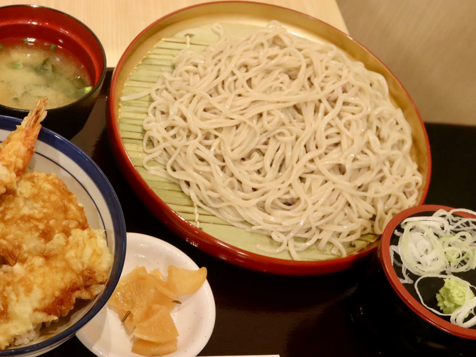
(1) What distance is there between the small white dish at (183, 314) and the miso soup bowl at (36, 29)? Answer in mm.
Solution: 220 mm
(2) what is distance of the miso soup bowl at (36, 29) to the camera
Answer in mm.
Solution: 435 mm
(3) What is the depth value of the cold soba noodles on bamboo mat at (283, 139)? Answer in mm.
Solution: 489 mm
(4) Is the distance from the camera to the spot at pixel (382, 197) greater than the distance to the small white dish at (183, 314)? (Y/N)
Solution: Y
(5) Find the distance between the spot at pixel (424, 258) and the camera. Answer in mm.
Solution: 399 mm
